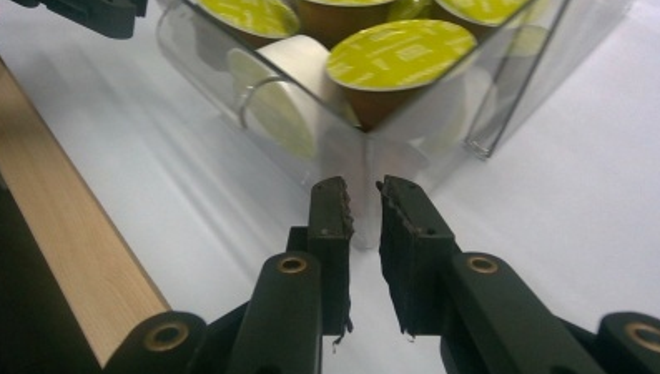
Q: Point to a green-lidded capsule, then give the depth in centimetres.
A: column 396, row 55, 12.6 centimetres
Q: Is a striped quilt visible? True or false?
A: False.
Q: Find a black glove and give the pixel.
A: No black glove visible.
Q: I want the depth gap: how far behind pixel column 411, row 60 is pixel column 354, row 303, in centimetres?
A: 5.4 centimetres.
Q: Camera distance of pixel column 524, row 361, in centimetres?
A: 4.6 centimetres.
